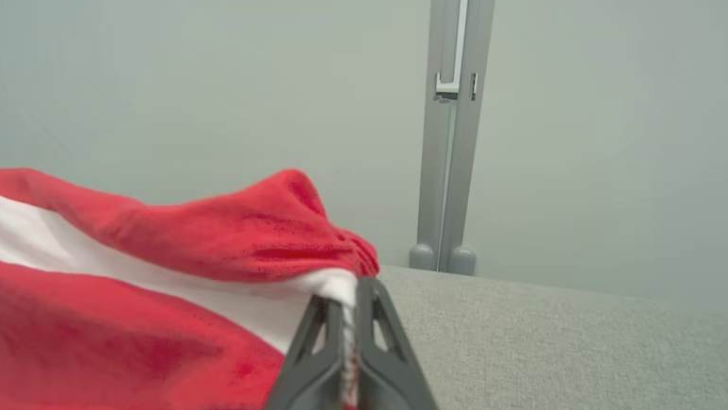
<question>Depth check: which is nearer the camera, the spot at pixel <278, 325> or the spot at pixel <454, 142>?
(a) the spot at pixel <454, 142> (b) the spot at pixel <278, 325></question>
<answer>b</answer>
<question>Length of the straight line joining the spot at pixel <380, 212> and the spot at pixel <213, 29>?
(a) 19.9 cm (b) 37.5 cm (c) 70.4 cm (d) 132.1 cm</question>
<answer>b</answer>
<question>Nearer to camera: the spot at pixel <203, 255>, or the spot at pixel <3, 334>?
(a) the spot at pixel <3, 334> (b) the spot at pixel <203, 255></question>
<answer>b</answer>
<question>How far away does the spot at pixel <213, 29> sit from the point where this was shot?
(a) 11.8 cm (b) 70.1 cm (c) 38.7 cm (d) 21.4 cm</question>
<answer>b</answer>
